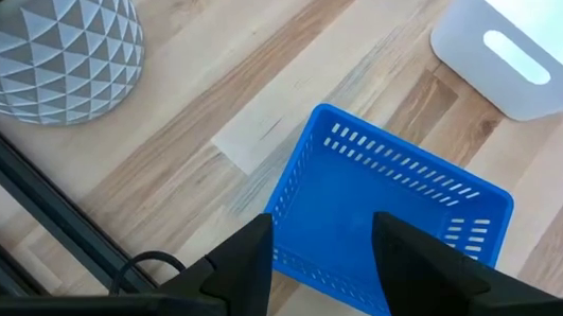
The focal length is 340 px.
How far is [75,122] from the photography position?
266 mm

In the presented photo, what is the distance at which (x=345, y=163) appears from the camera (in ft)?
0.932

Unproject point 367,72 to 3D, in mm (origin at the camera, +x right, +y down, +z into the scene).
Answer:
(77, -76, 308)

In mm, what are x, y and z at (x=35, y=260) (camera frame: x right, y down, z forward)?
(-179, 75, 250)

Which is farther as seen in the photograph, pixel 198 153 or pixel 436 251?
pixel 198 153

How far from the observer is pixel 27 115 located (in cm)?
23.4

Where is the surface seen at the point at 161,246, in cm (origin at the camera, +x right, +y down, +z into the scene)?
(-9.1, 6.7, 26.0)

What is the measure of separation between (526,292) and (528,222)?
290 mm

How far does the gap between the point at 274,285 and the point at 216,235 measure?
58 millimetres

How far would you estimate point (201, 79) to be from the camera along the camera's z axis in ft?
0.962

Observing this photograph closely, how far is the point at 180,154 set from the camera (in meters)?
0.277

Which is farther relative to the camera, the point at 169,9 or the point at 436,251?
the point at 169,9

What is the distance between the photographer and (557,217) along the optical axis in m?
0.291

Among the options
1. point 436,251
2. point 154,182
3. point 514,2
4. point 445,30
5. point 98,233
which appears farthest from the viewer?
point 514,2

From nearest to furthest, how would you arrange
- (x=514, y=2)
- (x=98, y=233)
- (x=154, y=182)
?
1. (x=98, y=233)
2. (x=154, y=182)
3. (x=514, y=2)

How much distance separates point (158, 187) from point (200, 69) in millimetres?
105

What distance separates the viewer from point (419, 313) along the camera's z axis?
7.3 centimetres

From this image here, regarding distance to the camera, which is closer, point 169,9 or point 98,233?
point 98,233

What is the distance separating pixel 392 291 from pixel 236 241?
0.042 metres

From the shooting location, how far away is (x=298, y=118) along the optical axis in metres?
0.293

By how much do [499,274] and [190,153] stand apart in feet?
0.802

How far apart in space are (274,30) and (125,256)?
22.2 centimetres

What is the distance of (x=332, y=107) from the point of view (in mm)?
232
